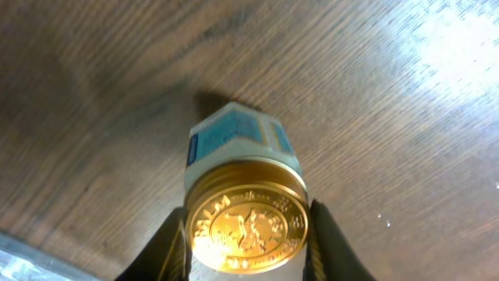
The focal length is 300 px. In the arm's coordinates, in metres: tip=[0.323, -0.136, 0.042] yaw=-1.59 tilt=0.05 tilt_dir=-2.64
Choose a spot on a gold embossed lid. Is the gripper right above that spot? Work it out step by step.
Gold embossed lid: at (245, 200)
Spot straight below the gripper: (229, 223)
Offset right in the image ≈ 0.004 m
Offset up in the image ≈ 0.016 m
Image right, in the arm's axes = (cos(yaw), sin(yaw)) = (cos(-1.59), sin(-1.59)) = (-0.019, -1.000)
Image up, in the arm's axes = (-sin(yaw), cos(yaw)) = (1.000, -0.019)
Move = offset right × image right + offset up × image up = 0.004 × (-0.019, -1.000) + 0.016 × (1.000, -0.019) = (0.016, -0.004) m
New position = tip + move = (0.323, -0.136) + (0.016, -0.004) = (0.339, -0.140) m
Distance to move = √(0.016² + (-0.004)²) = 0.016 m
Lined up (within 0.02 m)? 0.016 < 0.02, so yes
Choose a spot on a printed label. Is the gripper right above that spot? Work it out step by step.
Printed label: at (237, 124)
Spot straight below the gripper: (229, 223)
Offset right in the image ≈ 0.004 m
Offset up in the image ≈ 0.021 m
Image right, in the arm's axes = (cos(yaw), sin(yaw)) = (cos(-1.59), sin(-1.59)) = (-0.019, -1.000)
Image up, in the arm's axes = (-sin(yaw), cos(yaw)) = (1.000, -0.019)
Move = offset right × image right + offset up × image up = 0.004 × (-0.019, -1.000) + 0.021 × (1.000, -0.019) = (0.021, -0.004) m
New position = tip + move = (0.323, -0.136) + (0.021, -0.004) = (0.344, -0.140) m
Distance to move = √(0.021² + (-0.004)²) = 0.021 m
Lined up (within 0.02 m)? 0.021 ≥ 0.02, so no
